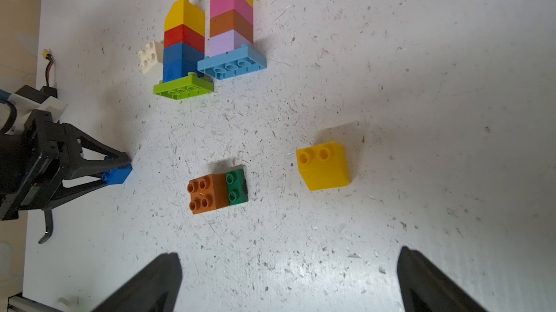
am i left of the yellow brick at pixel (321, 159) Yep
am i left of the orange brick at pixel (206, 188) Nope
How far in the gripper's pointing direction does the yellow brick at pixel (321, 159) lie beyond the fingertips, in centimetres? 8.2
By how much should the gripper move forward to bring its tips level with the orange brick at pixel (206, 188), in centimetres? 11.0
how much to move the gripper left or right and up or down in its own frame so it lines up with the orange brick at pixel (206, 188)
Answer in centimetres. left by 7.5, down by 4.8
